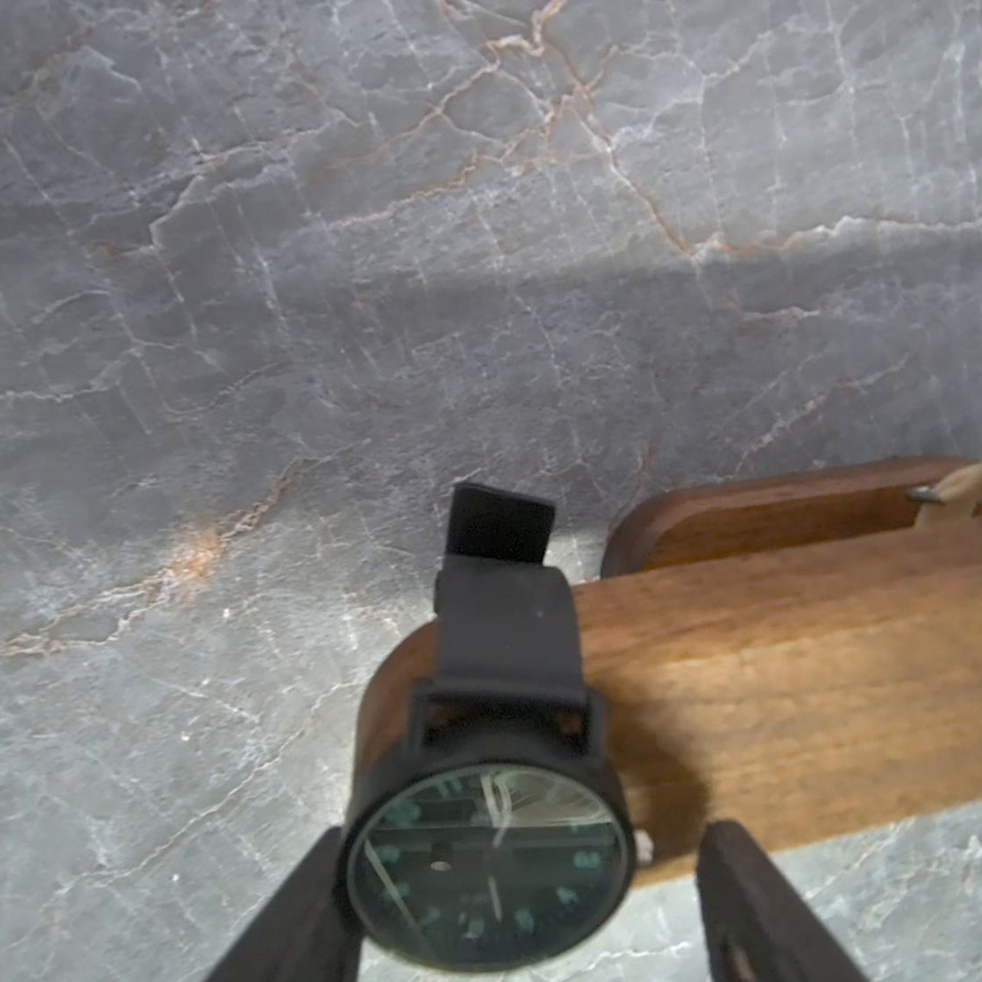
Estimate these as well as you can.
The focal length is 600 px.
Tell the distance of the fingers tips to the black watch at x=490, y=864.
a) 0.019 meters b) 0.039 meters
a)
